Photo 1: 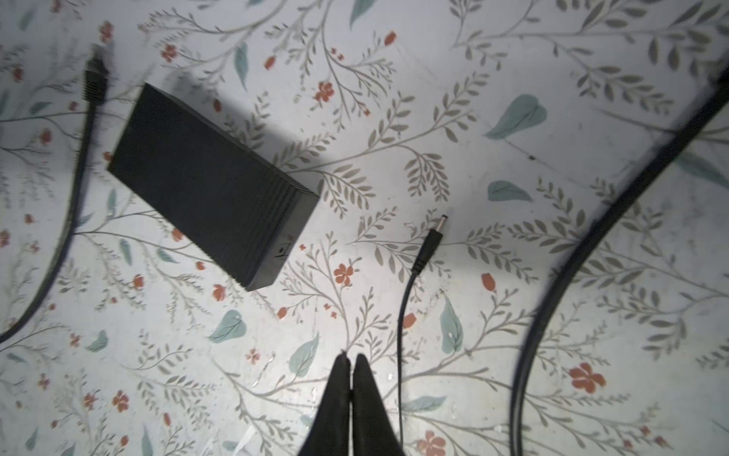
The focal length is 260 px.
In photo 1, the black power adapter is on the left.
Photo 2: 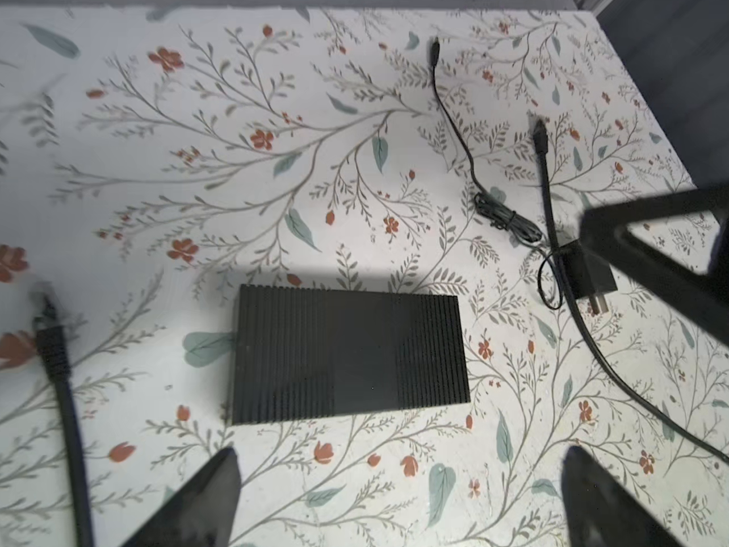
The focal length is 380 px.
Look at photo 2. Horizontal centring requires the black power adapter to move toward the left.
